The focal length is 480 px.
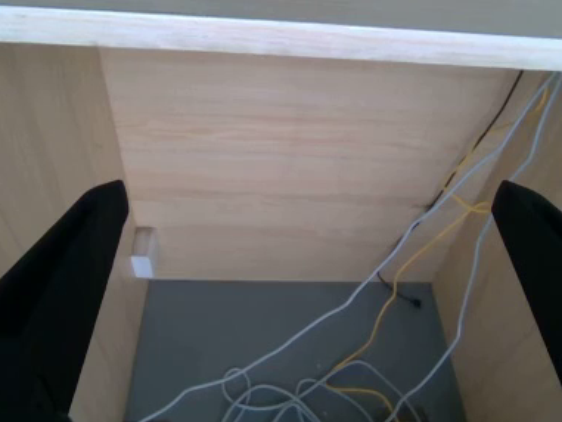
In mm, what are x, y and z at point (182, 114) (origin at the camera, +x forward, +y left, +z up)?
(880, 175, 170)

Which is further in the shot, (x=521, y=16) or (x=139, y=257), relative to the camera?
(x=139, y=257)

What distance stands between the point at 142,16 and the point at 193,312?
1045mm

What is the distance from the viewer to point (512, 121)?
899mm

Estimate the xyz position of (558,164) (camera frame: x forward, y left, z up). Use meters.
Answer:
(0.816, -0.458, 0.076)

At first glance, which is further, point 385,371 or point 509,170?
point 385,371

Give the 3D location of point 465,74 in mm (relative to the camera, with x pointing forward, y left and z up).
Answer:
(847, -316, 233)

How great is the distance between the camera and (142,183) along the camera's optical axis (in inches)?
39.26

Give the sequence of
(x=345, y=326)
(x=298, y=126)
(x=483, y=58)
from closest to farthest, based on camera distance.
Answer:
(x=483, y=58) < (x=298, y=126) < (x=345, y=326)

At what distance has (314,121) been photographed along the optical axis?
35.69 inches

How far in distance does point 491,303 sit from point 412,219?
0.796 feet

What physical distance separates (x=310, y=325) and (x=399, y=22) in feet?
3.37

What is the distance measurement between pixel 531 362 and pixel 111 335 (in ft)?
2.50

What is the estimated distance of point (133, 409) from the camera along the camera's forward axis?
41.37 inches

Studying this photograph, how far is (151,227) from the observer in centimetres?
109.4

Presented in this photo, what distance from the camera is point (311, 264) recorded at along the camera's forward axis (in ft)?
4.01

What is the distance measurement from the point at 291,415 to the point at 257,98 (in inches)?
26.54

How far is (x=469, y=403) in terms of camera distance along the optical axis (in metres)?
1.08

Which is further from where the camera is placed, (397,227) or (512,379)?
(397,227)

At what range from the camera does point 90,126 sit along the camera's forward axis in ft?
2.46

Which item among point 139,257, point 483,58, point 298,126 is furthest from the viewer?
point 139,257

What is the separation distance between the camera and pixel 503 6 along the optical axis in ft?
0.86

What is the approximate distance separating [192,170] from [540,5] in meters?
0.78
